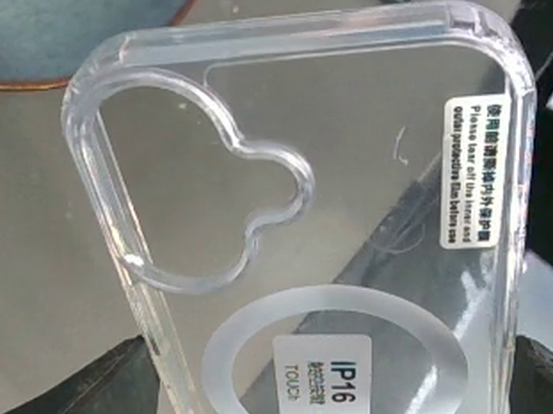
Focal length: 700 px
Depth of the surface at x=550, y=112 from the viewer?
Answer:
It's roughly 22.4cm from the lens.
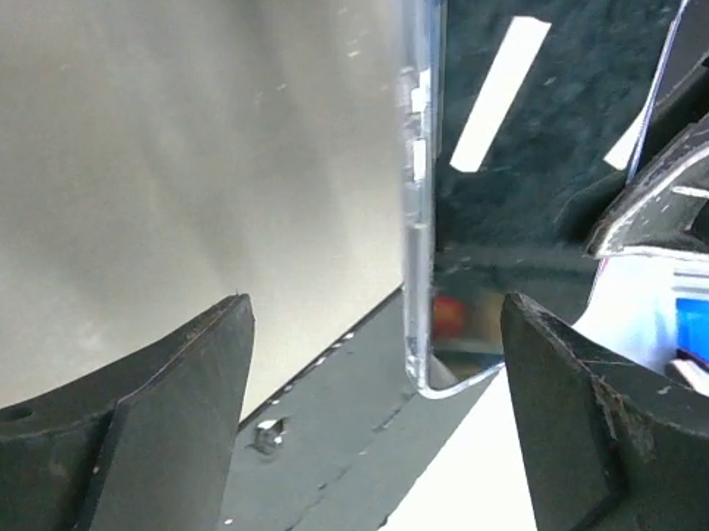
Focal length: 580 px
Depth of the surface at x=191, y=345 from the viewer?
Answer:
It's roughly 10.9cm from the lens.
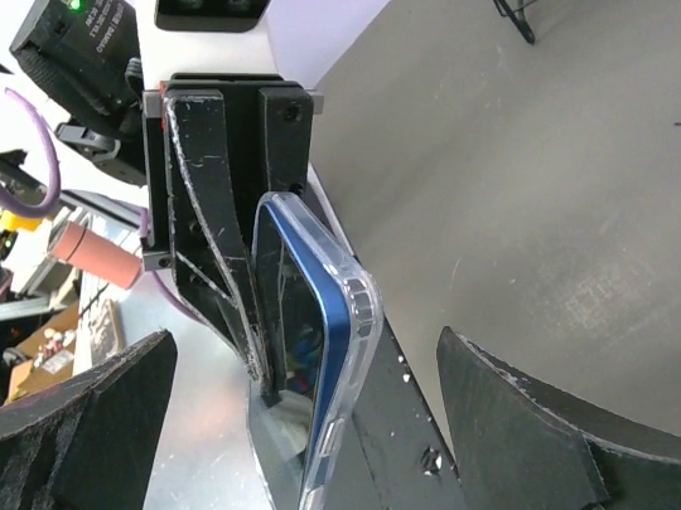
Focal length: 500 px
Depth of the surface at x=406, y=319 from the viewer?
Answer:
It's roughly 40.6cm from the lens.
